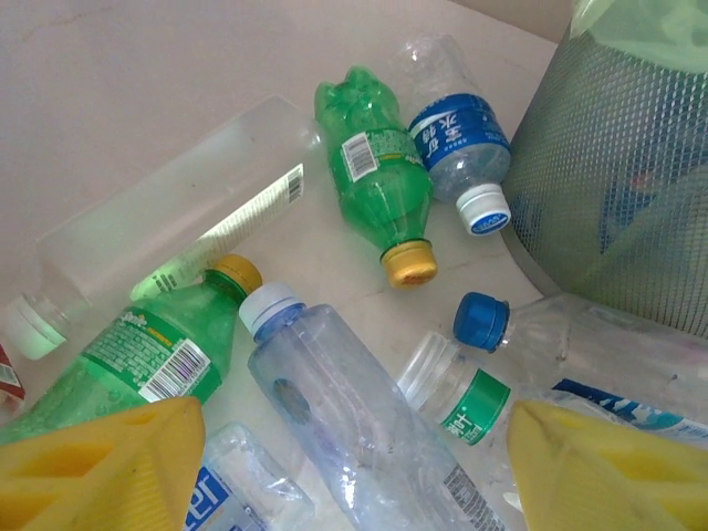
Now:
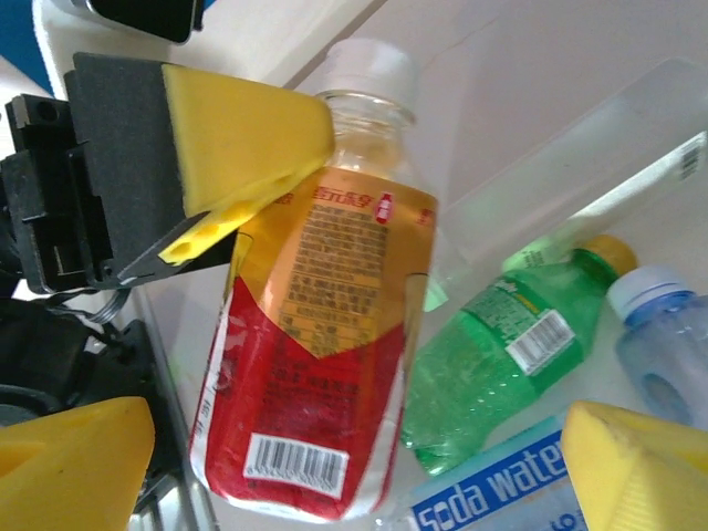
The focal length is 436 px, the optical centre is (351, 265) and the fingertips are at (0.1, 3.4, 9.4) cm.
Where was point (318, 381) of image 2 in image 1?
out of view
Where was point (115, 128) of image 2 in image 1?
out of view
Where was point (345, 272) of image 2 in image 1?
out of view
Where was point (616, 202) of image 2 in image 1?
[240, 223]
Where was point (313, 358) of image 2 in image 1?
out of view
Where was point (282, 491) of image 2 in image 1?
out of view
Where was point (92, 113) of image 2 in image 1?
out of view
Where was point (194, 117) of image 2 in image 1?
out of view
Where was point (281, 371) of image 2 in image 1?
out of view
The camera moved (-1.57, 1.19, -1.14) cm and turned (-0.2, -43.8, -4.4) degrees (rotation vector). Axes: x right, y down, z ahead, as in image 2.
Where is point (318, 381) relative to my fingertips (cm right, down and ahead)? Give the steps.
Match in image 1: out of view, so can't triangulate
Depth by eye ≈ 10.2 cm
Right of the camera = (x − centre x) × depth / focal length = (318 − 351) × 10.2 / 436 = -0.8 cm
Down from the camera = (y − centre y) × depth / focal length = (381 − 265) × 10.2 / 436 = 2.7 cm
From the fingertips = (right, down, depth) − fingertips = (-0.8, 2.7, 10.2) − (0.1, 3.4, 9.4) = (-0.9, -0.7, 0.8) cm
Between the fingers? maybe
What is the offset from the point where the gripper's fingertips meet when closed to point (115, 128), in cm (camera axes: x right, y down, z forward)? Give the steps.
Match in image 1: out of view, so can't triangulate
Depth by eye ≈ 10.4 cm
Right of the camera = (x − centre x) × depth / focal length = (115 − 351) × 10.4 / 436 = -5.6 cm
Down from the camera = (y − centre y) × depth / focal length = (128 − 265) × 10.4 / 436 = -3.3 cm
From the fingertips = (right, down, depth) − fingertips = (-5.6, -3.3, 10.4) − (0.1, 3.4, 9.4) = (-5.7, -6.7, 1.0) cm
Between the fingers? no
